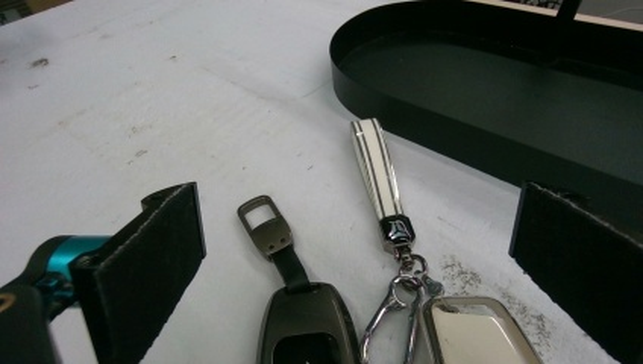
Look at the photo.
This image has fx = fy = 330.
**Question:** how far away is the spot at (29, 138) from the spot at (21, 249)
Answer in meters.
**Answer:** That's roughly 0.117 meters.

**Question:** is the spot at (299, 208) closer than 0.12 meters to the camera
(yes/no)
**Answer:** no

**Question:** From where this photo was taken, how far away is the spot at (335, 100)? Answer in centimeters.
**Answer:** About 25.9 centimeters from the camera.

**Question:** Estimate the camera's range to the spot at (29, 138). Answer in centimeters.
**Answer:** Around 25.9 centimeters.

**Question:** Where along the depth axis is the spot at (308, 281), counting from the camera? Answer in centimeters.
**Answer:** The depth is 14.7 centimeters.

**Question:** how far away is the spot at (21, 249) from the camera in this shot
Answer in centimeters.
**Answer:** Roughly 19.0 centimeters from the viewpoint.

